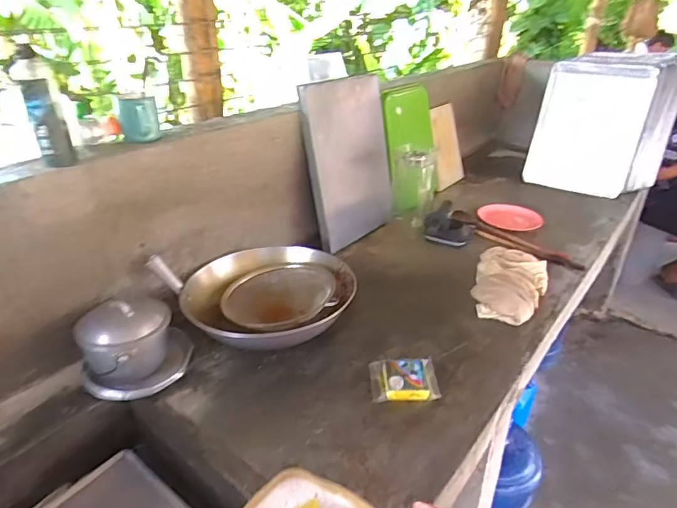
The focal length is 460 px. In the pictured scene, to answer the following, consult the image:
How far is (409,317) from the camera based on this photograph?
3.448 feet

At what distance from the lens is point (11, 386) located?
81.7 centimetres

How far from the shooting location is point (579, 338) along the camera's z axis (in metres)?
1.986

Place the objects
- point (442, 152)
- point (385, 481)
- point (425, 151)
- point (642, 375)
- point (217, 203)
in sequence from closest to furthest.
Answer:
point (385, 481) → point (217, 203) → point (425, 151) → point (442, 152) → point (642, 375)

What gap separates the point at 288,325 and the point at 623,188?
51.78 inches

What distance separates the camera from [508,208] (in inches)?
58.65

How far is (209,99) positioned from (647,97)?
132.9 cm

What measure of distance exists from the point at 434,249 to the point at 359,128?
1.289 ft

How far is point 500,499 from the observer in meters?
1.127

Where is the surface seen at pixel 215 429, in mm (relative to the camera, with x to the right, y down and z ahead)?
(-209, 298, 776)

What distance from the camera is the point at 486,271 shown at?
3.652 ft

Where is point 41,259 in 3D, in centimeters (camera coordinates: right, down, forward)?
(-51.2, 1.0, 77.2)

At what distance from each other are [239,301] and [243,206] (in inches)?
8.86

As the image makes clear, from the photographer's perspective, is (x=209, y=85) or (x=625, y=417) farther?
(x=625, y=417)

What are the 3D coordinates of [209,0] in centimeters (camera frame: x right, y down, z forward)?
(-27.5, -53.7, 96.7)

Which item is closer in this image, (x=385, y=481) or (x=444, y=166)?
(x=385, y=481)

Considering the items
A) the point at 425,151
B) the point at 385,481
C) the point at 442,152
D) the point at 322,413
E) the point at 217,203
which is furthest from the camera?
the point at 442,152

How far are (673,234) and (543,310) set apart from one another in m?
1.372

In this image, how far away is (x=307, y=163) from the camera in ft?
3.902

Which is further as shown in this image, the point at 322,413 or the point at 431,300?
the point at 431,300

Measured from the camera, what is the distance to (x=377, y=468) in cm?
72.5

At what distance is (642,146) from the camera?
5.122 feet

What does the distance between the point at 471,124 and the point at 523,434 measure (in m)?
1.298
